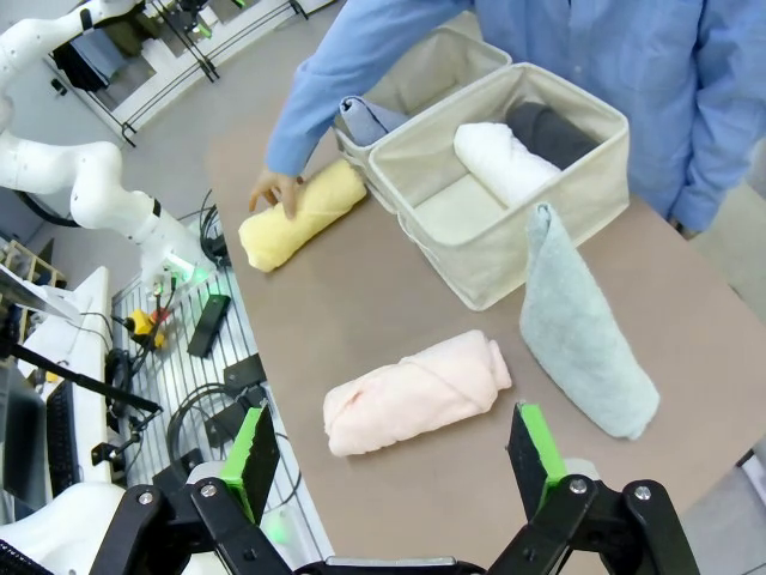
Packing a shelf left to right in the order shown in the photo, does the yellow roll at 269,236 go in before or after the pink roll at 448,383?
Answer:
before
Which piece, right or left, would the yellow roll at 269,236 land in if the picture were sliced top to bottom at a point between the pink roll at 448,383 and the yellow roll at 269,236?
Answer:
left
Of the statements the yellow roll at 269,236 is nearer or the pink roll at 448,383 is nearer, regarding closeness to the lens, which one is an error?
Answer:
the yellow roll is nearer
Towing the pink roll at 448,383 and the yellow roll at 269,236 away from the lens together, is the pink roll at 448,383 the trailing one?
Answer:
yes
